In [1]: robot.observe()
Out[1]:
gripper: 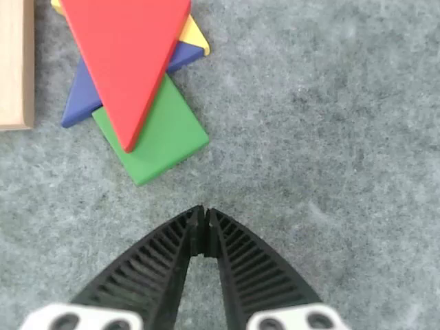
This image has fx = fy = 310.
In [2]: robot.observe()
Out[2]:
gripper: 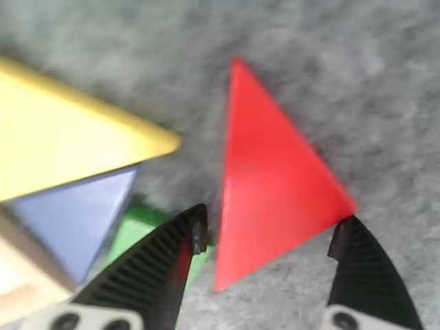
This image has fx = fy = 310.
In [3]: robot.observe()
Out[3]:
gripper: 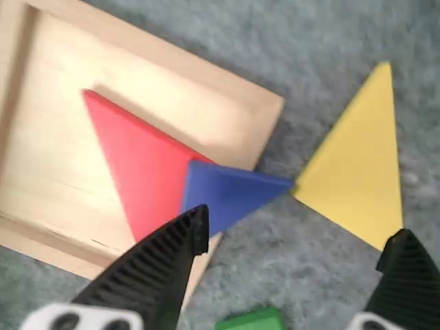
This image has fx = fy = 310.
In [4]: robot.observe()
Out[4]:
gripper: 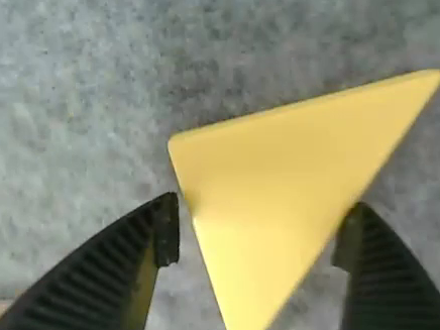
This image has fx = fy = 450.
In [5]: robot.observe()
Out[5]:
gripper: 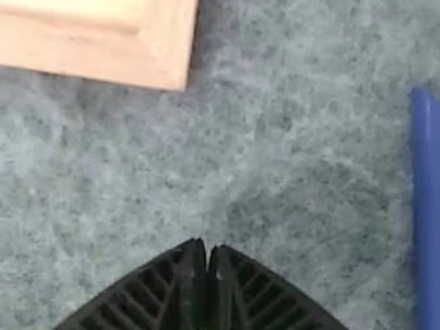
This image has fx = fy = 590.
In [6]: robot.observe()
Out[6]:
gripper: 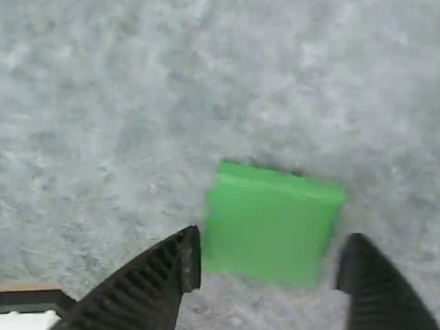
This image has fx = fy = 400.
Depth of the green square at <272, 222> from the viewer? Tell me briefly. 11.5cm from the camera.
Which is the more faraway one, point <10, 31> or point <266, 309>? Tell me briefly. Point <266, 309>.
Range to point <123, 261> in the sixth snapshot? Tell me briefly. Somewhere near 14.2cm.
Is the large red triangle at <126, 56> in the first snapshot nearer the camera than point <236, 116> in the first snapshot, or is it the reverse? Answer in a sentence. That would be the large red triangle at <126, 56> in the first snapshot.
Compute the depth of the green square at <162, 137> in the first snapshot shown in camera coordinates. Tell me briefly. About 13.0cm from the camera.
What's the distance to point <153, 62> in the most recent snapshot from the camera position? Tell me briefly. Roughly 10.6cm.
